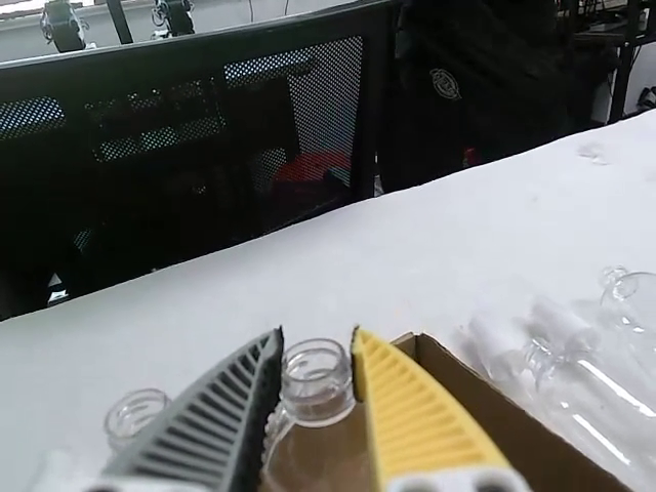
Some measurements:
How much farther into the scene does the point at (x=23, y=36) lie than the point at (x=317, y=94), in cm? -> 130.5 centimeters
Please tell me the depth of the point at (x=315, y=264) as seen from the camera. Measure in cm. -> 45.1 centimeters
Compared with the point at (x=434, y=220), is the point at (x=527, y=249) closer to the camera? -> yes
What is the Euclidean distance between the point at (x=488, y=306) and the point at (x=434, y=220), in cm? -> 14.2 centimeters
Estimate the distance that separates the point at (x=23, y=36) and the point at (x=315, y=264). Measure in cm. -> 210.1 centimeters
